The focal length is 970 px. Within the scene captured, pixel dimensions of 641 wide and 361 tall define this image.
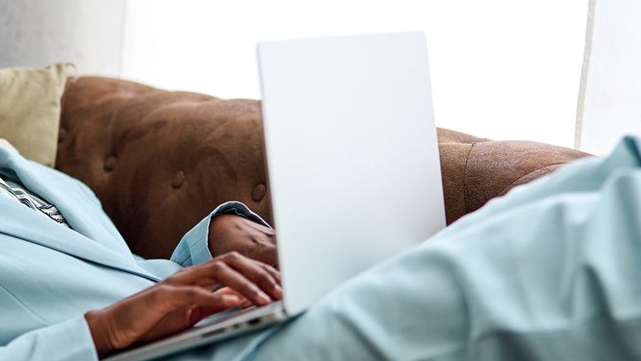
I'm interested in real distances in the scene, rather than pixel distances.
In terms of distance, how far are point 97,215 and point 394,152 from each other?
2.26ft

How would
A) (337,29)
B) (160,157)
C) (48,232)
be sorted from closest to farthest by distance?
(48,232) → (160,157) → (337,29)

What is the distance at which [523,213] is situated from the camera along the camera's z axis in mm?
796

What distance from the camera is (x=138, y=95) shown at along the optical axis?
192 centimetres

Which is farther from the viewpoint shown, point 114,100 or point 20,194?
point 114,100

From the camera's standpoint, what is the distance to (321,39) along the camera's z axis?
915 millimetres

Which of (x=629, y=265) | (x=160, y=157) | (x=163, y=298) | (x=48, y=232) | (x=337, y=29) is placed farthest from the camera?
(x=337, y=29)

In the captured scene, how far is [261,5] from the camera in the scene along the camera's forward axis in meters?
2.39

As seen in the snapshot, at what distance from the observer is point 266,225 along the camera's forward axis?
1381mm

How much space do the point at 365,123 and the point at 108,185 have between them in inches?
36.5

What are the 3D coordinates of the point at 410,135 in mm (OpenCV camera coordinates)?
(96, -48, 1078)

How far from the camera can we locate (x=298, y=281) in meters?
0.85

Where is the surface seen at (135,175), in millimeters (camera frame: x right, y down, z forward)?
(-335, -9, 1744)

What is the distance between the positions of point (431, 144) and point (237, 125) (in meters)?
0.57

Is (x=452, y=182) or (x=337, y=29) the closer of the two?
(x=452, y=182)

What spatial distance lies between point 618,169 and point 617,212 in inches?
3.5

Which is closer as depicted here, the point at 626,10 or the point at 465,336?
the point at 465,336

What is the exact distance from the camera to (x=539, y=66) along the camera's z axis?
6.17 feet

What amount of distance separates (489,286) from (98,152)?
4.07 ft

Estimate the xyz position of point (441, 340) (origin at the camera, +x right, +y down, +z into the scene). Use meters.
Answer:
(0.09, 0.12, 0.75)

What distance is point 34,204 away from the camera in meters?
1.42

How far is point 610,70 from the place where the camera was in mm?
1743

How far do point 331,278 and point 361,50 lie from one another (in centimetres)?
23
